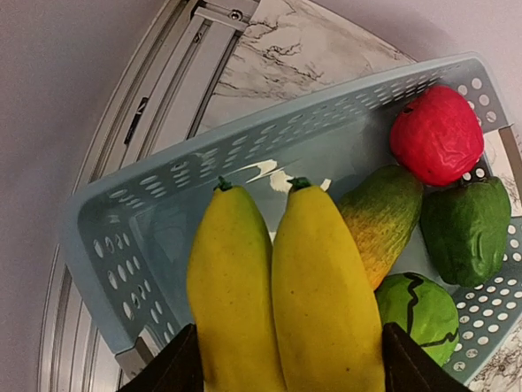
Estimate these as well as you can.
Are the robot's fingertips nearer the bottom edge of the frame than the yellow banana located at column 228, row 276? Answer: yes
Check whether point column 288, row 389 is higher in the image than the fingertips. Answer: no
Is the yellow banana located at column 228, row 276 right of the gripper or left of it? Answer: left
